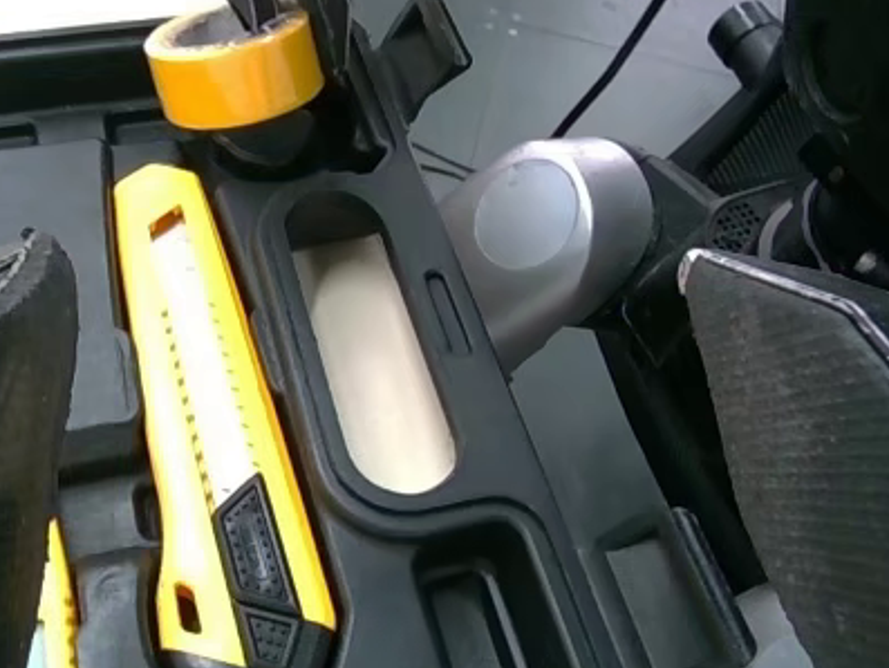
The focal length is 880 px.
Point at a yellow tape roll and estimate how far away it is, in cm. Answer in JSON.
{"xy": [222, 77], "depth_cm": 23.2}
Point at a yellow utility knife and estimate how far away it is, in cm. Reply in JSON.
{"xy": [242, 592], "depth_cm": 18.7}
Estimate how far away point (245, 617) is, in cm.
18.5
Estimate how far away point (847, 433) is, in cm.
7.2
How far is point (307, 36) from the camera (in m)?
0.237
